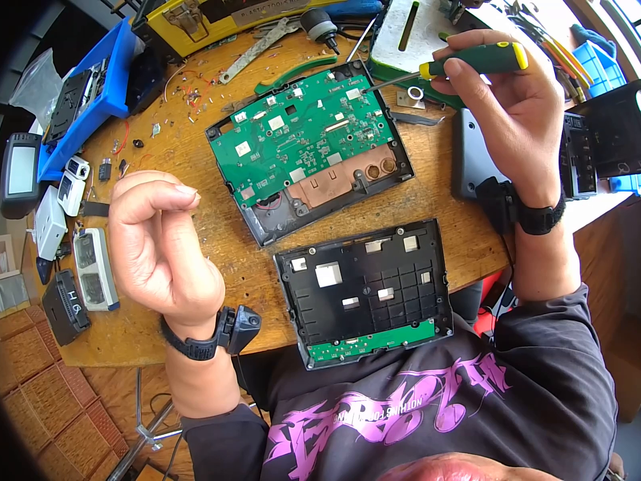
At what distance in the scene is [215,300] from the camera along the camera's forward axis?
16.3cm

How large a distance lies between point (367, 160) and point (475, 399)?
297mm

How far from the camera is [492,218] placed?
21.5 centimetres

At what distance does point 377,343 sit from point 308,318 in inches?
3.55

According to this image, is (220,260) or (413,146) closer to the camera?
(413,146)

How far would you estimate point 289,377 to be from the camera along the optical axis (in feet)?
1.22

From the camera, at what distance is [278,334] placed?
29.7 cm

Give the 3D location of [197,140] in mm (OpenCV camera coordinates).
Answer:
(-167, -132, 281)

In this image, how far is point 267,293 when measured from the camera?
0.956 ft

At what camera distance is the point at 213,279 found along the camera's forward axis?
0.15 metres

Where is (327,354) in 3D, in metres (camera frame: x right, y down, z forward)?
(0.007, 0.142, 0.286)

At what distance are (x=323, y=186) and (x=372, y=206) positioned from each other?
0.199 feet

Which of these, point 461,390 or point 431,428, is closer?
point 431,428

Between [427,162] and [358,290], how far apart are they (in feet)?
0.56

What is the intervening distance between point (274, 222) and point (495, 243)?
0.927 ft

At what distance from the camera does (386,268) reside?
0.877ft

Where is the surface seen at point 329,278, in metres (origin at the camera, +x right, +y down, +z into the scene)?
(0.010, 0.043, 0.276)

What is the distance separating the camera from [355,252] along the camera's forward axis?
10.57 inches

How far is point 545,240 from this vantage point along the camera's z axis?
17.8 centimetres

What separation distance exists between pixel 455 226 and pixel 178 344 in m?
0.33
